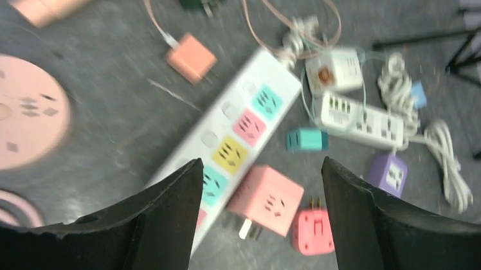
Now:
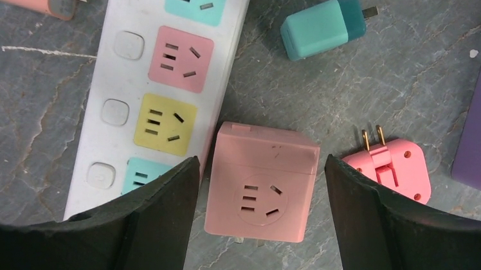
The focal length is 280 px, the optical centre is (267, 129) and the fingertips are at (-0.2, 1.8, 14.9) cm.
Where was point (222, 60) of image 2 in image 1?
[266, 136]
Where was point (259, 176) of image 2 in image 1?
[277, 194]
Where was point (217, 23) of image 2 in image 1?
[270, 119]
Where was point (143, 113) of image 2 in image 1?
[222, 144]
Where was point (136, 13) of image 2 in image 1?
[238, 99]
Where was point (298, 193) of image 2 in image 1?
[290, 209]
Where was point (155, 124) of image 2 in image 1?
[226, 153]
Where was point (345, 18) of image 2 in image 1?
[322, 139]
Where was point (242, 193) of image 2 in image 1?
[268, 199]
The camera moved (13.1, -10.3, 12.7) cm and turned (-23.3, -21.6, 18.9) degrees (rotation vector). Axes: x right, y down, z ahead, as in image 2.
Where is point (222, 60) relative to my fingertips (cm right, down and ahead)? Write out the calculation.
Same point in image 1: (266, 136)
Lens distortion: small
With the camera's turn undone = (266, 136) rotated by (23.3, 21.6, -18.9) degrees = (362, -6)
Shift in x = 362 - 222 = 140 px
Pixels from centre = 362 - 267 = 95 px
Depth = (focal length * move right - pixels from centre * move ahead) / shift = (280 * 13.1 - 95 * 12.7) / 140 = (3668 - 1206.5) / 140 = 2461.5 / 140 = 17.6 cm
Right of the camera = (x - centre x) * depth / focal length = (222 - 267) * 17.6 / 280 = -2.8 cm
Down from the camera = (y - centre y) * depth / focal length = (60 - 129) * 17.6 / 280 = -4.3 cm
Offset = (right, down, depth) - fingertips = (-2.8, -4.3, 17.6) - (-0.2, 1.8, 14.9) = (-2.6, -6.1, 2.7) cm
Between the fingers? no
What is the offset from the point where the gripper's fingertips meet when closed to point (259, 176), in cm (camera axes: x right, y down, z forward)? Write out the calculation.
Same point in image 1: (277, 194)
Lens distortion: small
With the camera's turn undone = (277, 194) rotated by (23.3, 21.6, -18.9) degrees = (392, 53)
Shift in x = 392 - 259 = 133 px
Pixels from centre = 392 - 267 = 125 px
Depth = (focal length * move right - pixels from centre * move ahead) / shift = (280 * 13.1 - 125 * 12.7) / 133 = (3668 - 1587.5) / 133 = 2080.5 / 133 = 15.6 cm
Right of the camera = (x - centre x) * depth / focal length = (259 - 267) * 15.6 / 280 = -0.4 cm
Down from the camera = (y - centre y) * depth / focal length = (176 - 129) * 15.6 / 280 = 2.6 cm
Offset = (right, down, depth) - fingertips = (-0.4, 2.6, 15.6) - (-0.2, 1.8, 14.9) = (-0.2, 0.8, 0.7) cm
Between the fingers? maybe
